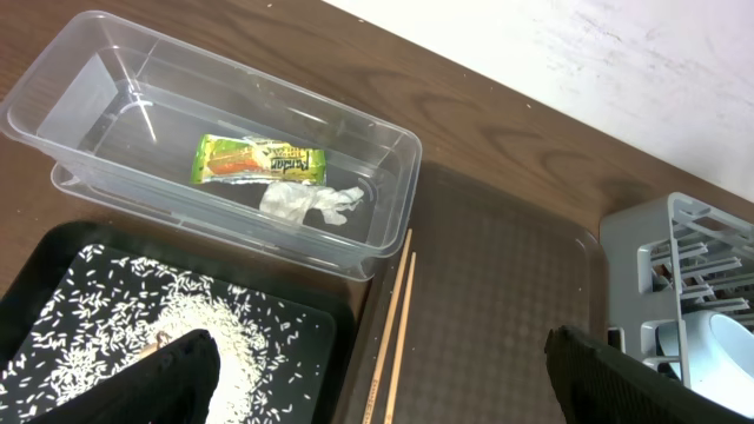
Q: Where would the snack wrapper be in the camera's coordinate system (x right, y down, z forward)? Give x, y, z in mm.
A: -136, -57, 409
